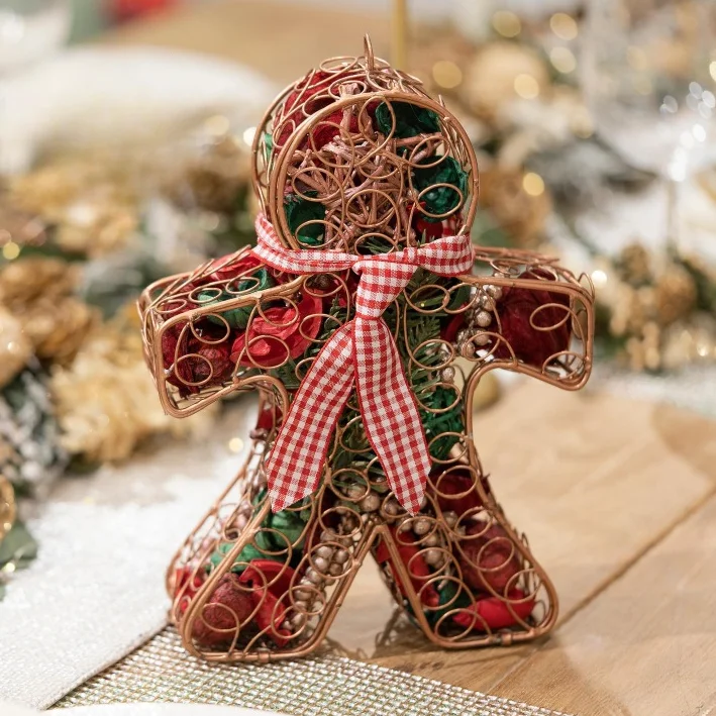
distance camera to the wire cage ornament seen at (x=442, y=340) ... 574 millimeters
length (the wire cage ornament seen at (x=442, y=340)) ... 200 millimeters
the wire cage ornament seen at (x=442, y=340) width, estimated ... 140 millimeters
